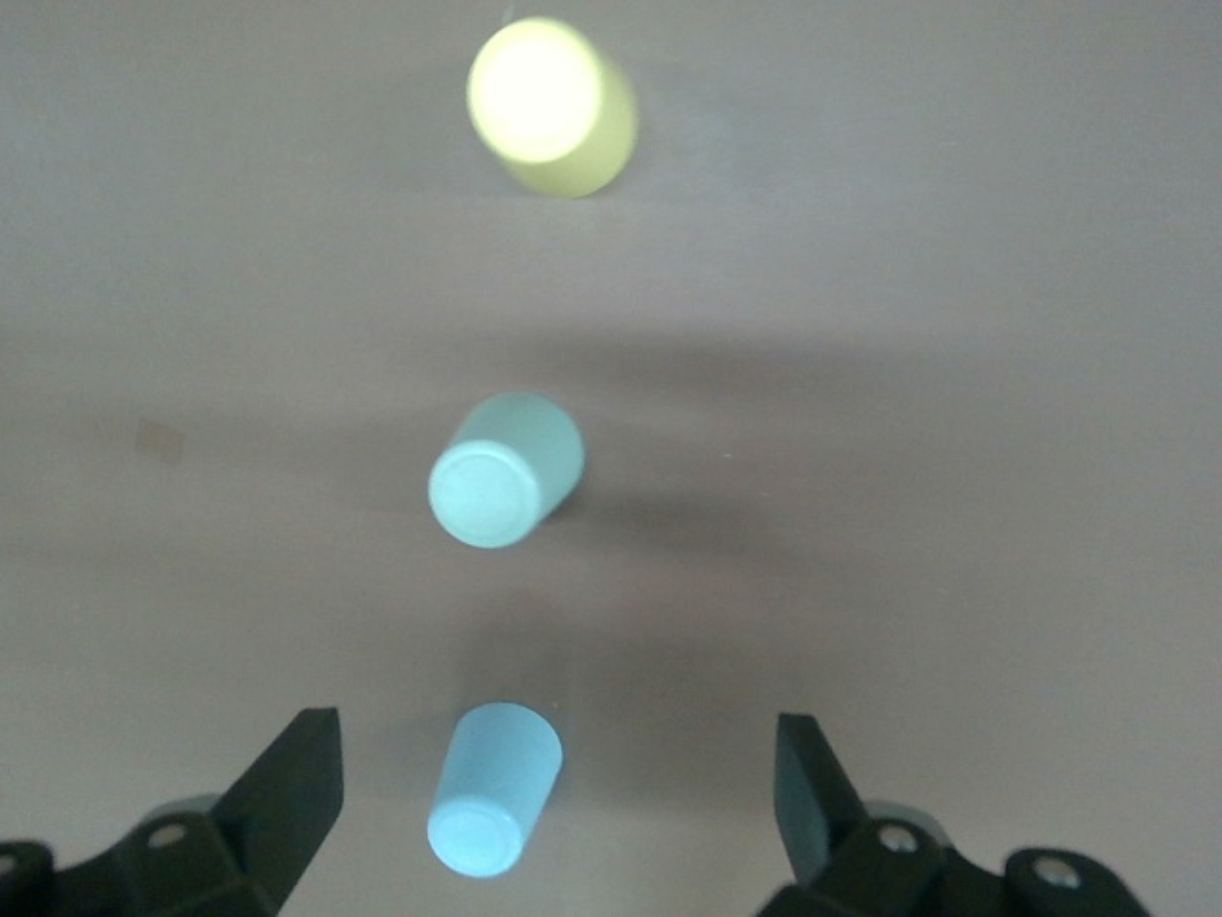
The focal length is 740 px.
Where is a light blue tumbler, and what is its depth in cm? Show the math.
Location: (503, 759)
Opposite edges: (442, 773), (543, 807)
Size in pixels = sqrt((543 - 442)**2 + (807 - 773)**2) = 107 px
Actual size ~ 6.6 cm
Distance from the camera = focal length * actual size / size in pixels = 740 * 6.6 / 107 = 45.6 cm
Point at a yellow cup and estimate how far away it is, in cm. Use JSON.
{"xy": [548, 104], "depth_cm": 30.9}
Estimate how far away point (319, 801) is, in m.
0.140
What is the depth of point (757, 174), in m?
0.388
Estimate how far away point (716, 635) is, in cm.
46.4
